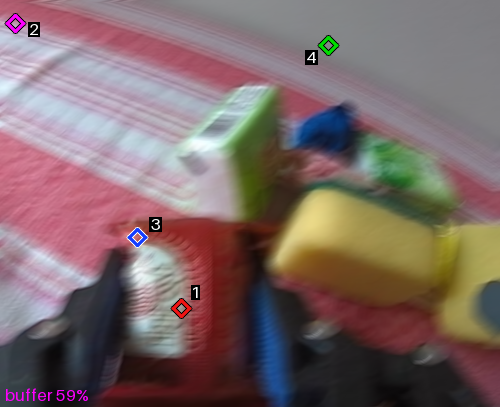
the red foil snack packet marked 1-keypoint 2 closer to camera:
the red foil snack packet marked 1
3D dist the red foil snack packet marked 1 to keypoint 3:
0.9 inches
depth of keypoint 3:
3.8 inches
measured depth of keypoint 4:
13.9 inches
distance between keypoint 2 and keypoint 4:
11.9 inches
